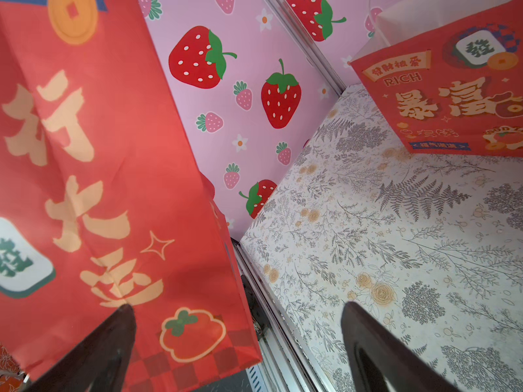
Seen from the camera, the spot at (129, 180) lies at a depth of 10.1 cm.
The offset in depth of the spot at (409, 269) relative to the spot at (426, 329) is 5.8 cm.
From the viewpoint of this photo, the spot at (328, 40) is 76.3 cm away.
The depth at the spot at (39, 372) is 11.0 cm.
